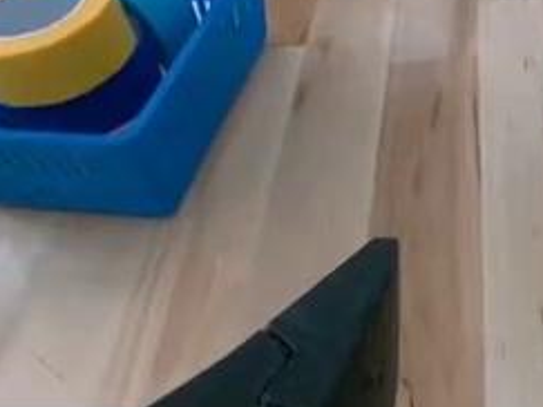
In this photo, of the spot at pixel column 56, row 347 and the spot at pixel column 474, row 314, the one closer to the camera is the spot at pixel column 474, row 314.
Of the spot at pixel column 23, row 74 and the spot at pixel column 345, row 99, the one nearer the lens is the spot at pixel column 23, row 74.
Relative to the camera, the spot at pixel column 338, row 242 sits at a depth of 11 in.
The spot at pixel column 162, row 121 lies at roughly 12 in from the camera.
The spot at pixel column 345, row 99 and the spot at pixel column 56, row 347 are 6 in apart.
